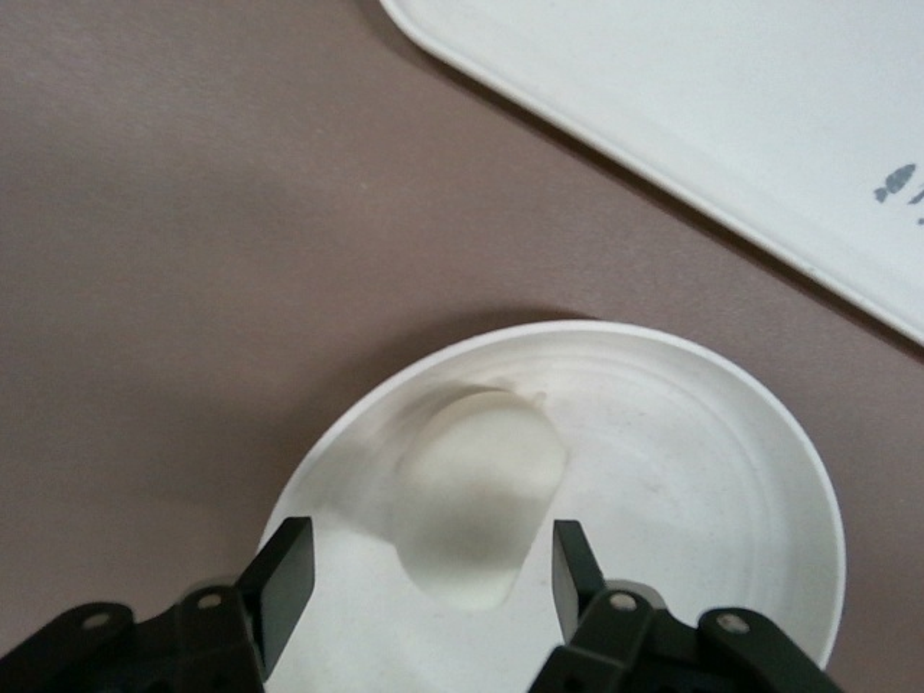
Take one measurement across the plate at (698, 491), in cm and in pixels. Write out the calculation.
Actual size ≈ 17.7 cm
Opposite edges: (274, 513), (835, 497)
Size in the image = √((835 - 274)² + (513 - 497)²) = 561 px
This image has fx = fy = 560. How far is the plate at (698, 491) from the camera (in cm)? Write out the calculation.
Depth = focal length · actual size / size in the image = 560 · 17.7 / 561 = 17.7 cm
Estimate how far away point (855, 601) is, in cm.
21.9
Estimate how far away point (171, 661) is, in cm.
10.2
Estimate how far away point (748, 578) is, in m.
0.200
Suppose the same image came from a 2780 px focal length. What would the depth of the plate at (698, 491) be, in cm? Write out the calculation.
Depth = focal length · actual size / size in the image = 2780 · 17.7 / 561 = 87.7 cm
